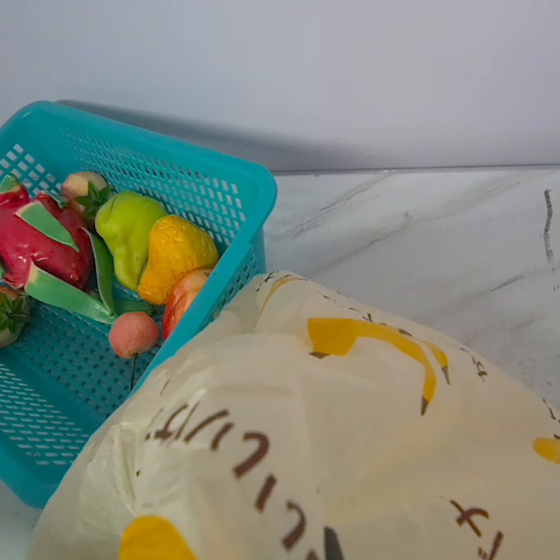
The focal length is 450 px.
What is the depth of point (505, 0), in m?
0.316
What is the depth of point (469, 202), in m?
0.406
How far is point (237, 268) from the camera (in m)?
0.307
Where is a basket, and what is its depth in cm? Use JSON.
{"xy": [28, 397], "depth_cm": 39.3}
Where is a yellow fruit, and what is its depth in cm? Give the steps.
Position in the image: (183, 250)
Edge pixels: (141, 276), (202, 230)
Apparent span = sqrt((202 - 141)^2 + (276 - 230)^2) = 76 px
Physical span: about 7.2 cm
Distance = focal length * physical span / apparent span = 450 * 7.2 / 76 = 42.6 cm
